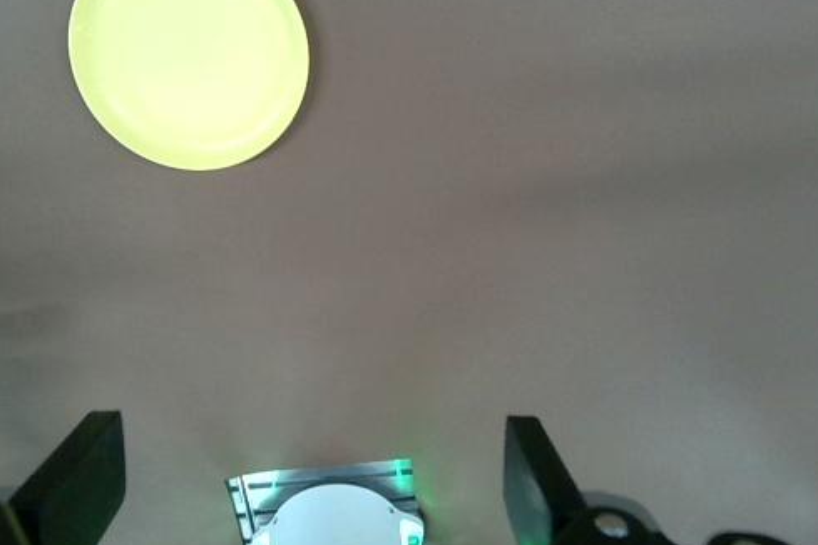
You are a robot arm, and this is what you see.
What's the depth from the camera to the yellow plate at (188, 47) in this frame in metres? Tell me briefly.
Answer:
Looks like 0.508 metres.
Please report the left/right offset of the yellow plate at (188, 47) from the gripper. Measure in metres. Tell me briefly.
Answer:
About 0.124 metres to the left.
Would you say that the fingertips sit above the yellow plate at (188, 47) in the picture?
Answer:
No.
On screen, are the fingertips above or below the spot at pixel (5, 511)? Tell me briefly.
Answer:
In the camera image, the fingertips are above the spot at pixel (5, 511).
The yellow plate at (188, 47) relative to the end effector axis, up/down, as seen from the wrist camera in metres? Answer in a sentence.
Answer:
Shift 0.136 metres up to line up.
